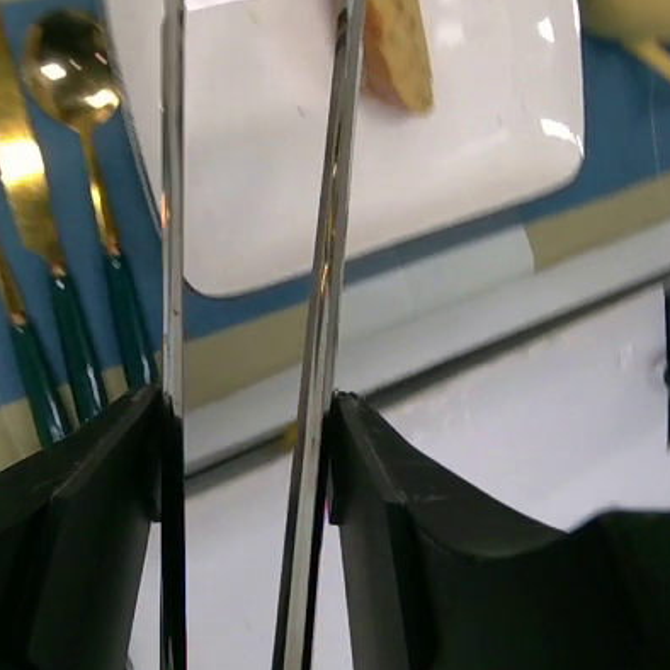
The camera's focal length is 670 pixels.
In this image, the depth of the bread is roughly 28.6 centimeters.
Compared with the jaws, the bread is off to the right.
